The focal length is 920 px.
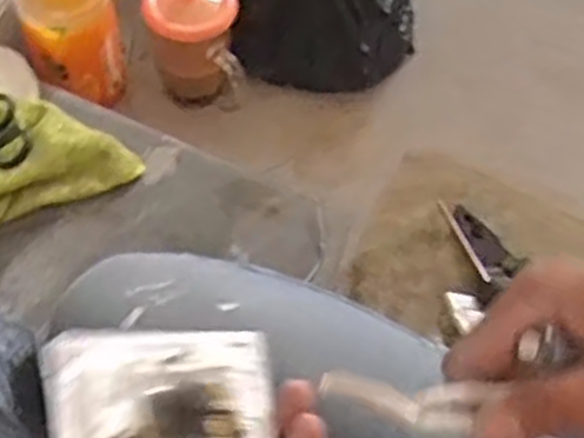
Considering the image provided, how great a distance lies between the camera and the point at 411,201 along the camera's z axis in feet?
2.752

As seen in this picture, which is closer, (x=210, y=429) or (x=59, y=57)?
(x=210, y=429)

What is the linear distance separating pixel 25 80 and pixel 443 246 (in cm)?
39.2

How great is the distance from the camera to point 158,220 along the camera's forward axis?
2.348ft

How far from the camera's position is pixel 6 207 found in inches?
27.74

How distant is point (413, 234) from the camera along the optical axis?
835 mm

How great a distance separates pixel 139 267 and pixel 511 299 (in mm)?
278

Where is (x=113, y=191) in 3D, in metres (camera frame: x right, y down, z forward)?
(-0.143, -0.022, 0.729)

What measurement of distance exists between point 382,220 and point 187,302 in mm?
337

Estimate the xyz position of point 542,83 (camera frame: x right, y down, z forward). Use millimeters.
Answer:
(254, -138, 961)

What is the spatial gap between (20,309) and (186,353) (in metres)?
0.363

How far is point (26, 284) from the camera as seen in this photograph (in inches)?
27.19

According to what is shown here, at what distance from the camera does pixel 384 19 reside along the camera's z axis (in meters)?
0.886

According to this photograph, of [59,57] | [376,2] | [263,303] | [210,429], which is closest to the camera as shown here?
[210,429]

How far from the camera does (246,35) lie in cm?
89.7

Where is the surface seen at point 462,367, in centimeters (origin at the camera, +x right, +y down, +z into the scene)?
(6.6, 5.8, 36.1)

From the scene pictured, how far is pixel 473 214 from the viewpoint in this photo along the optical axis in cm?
83.2

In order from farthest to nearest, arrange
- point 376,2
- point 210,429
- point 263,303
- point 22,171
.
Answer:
1. point 376,2
2. point 22,171
3. point 263,303
4. point 210,429

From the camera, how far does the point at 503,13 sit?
3.153 ft

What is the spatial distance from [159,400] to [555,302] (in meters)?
0.150

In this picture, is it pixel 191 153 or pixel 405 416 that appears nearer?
pixel 405 416

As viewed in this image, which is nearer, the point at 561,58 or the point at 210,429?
the point at 210,429

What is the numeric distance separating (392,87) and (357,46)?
0.191ft
